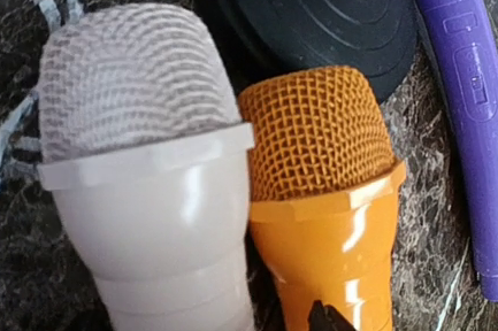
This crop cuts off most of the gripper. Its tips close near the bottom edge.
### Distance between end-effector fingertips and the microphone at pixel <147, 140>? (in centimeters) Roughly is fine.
6 centimeters

